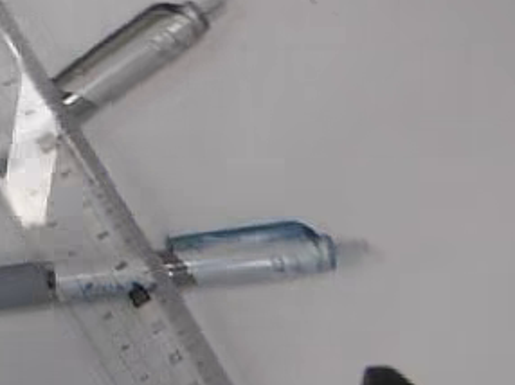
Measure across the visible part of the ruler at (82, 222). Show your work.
True span ~ 3.0 cm
Edges: (35, 251), (121, 199)
Span in pixels = sqrt((121 - 35)**2 + (251 - 199)**2) = 100 px
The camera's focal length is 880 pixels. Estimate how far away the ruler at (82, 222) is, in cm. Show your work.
Depth = focal length * true span / span in pixels = 880 * 3.0 / 100 = 26.4 cm
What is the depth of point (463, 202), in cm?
27.9
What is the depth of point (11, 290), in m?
0.248
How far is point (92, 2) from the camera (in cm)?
26.6
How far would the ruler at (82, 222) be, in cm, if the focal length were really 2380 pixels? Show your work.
Depth = focal length * true span / span in pixels = 2380 * 3.0 / 100 = 71.4 cm
